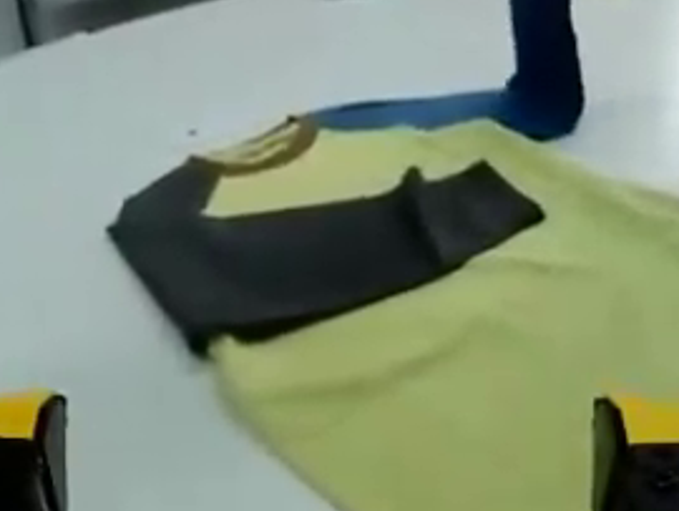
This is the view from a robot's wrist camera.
1. Please compare point 265,69 and point 16,179 and say which is nearer to the camera.
[A] point 16,179
[B] point 265,69
A
2. What is the depth value of point 46,275?
[A] 352 millimeters
[B] 183 millimeters
A
3. depth from camera for point 310,132
[A] 975 millimeters
[B] 502 millimeters
[C] 1893 millimeters
B
4. Tell me if point 622,137 is nearer to the camera than 400 millimeters.
[A] Yes
[B] No
B
5. Looking at this photo, what's the depth of point 285,192?
[A] 425 millimeters
[B] 280 millimeters
[C] 184 millimeters
[D] 121 millimeters
A
6. Could you estimate how far point 13,39 is from the camera?
[A] 2043 millimeters
[B] 1202 millimeters
A
7. What's the as-the-crow-flies distance from point 13,39 to point 46,275?
[A] 4899 millimeters
[B] 2378 millimeters
B
